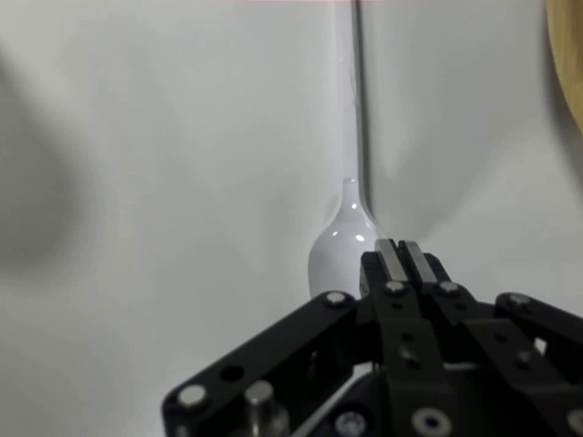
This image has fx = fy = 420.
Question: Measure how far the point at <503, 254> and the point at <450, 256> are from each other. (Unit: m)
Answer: about 0.022 meters

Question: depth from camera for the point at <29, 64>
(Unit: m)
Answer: about 0.180 meters

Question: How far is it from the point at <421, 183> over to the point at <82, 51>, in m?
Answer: about 0.150 meters

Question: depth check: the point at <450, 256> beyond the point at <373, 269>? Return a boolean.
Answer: true

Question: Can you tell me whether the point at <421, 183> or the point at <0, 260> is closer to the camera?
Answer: the point at <421, 183>

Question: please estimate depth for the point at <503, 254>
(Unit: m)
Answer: about 0.172 meters

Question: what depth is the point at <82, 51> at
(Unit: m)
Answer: about 0.176 meters

